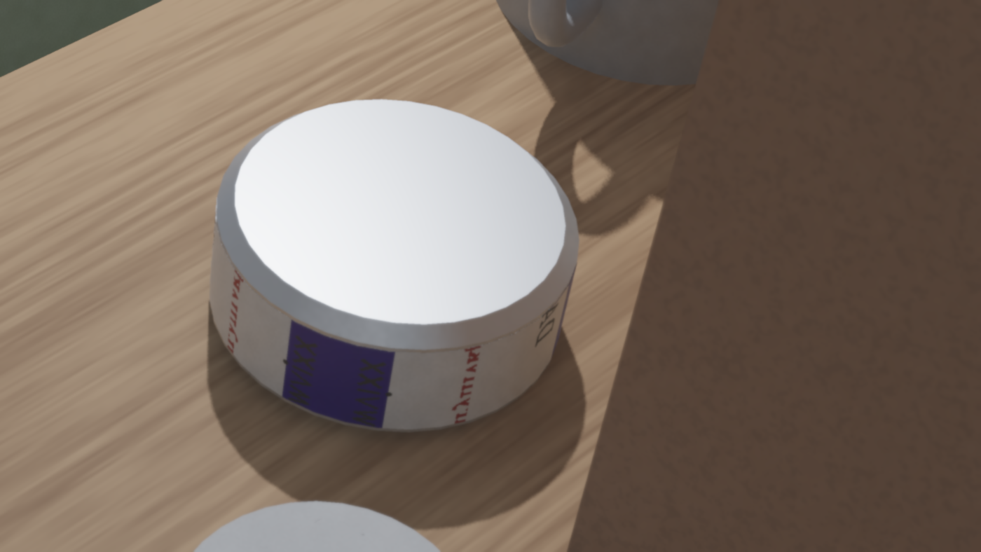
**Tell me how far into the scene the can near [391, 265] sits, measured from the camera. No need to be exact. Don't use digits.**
Forty-eight centimetres.

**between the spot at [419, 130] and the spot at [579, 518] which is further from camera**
The spot at [419, 130].

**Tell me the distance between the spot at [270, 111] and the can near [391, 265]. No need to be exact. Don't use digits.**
Ten centimetres.

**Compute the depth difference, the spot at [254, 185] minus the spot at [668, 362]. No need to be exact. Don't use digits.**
Nine centimetres.

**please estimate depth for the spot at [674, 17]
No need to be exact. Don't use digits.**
Fifty-eight centimetres.

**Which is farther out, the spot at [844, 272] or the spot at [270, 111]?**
The spot at [270, 111].

